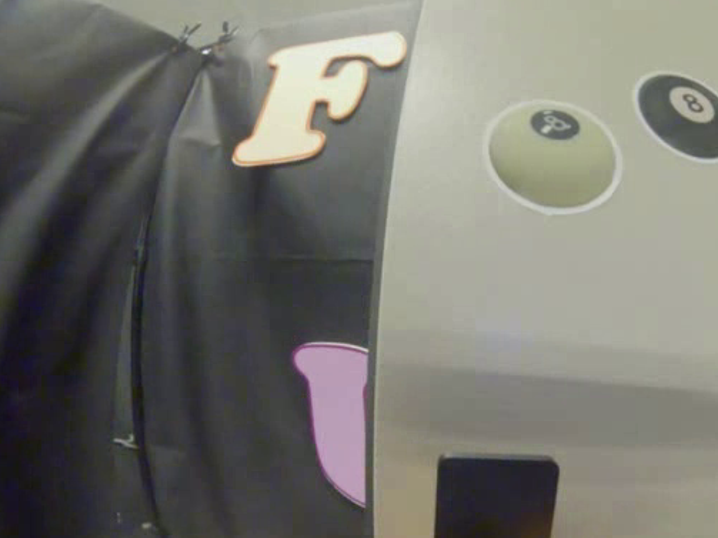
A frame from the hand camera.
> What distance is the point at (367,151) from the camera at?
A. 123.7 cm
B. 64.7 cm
B. 64.7 cm
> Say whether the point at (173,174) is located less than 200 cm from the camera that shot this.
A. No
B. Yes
B. Yes
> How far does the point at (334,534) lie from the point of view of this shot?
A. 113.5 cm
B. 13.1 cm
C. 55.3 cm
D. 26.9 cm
C. 55.3 cm
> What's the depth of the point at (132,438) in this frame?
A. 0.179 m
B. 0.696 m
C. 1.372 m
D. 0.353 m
B. 0.696 m
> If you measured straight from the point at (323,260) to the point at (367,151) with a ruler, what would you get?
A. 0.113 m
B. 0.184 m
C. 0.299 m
B. 0.184 m
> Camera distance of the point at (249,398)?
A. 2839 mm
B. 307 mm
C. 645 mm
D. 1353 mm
C. 645 mm
